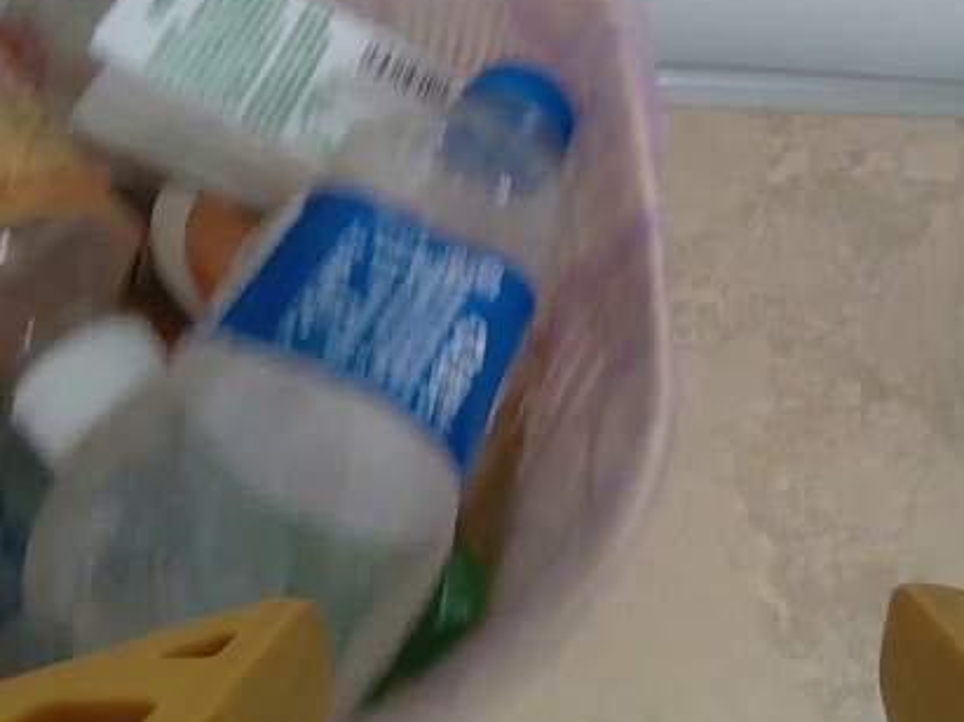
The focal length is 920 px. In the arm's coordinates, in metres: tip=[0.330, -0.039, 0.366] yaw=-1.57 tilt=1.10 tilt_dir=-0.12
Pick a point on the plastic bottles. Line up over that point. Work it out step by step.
Plastic bottles: at (355, 329)
Going straight down, the gripper lands: below the picture
Gap right in the picture: about -0.032 m
Gap up in the picture: about 0.059 m
Picture right, in the arm's axes = (cos(yaw), sin(yaw)) = (cos(-1.57), sin(-1.57)) = (0.001, -1.000)
Picture up, in the arm's axes = (-sin(yaw), cos(yaw)) = (1.000, 0.001)
Move = gap right * picture right + gap up * picture up = -0.032 * (0.001, -1.000) + 0.059 * (1.000, 0.001) = (0.059, 0.032) m
Goal = tip + move = (0.330, -0.039) + (0.059, 0.032) = (0.389, -0.007) m
Distance to move = sqrt(0.059^2 + 0.032^2) = 0.067 m
Lined up to begin with (within 0.02 m)? 0.067 >= 0.02, so no
